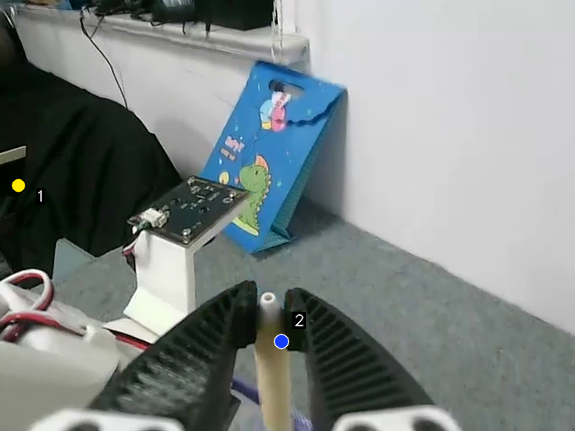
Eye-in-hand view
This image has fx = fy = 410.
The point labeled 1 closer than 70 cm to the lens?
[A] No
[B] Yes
A
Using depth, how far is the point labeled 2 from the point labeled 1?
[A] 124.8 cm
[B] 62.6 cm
A
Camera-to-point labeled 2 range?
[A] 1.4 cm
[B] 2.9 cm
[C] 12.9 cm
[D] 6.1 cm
C
